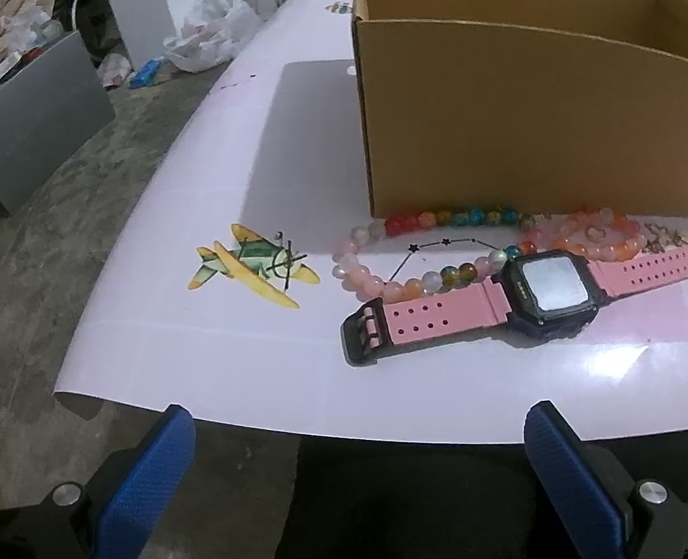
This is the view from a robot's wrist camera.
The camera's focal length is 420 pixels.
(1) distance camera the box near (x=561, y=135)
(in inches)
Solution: 7 in
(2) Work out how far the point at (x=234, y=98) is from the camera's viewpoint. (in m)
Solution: 0.33 m
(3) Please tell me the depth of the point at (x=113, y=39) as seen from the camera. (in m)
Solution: 1.52 m
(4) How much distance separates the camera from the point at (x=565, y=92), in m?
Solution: 0.15 m
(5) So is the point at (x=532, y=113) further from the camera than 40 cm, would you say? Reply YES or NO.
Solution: NO
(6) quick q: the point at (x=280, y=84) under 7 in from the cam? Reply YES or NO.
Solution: NO
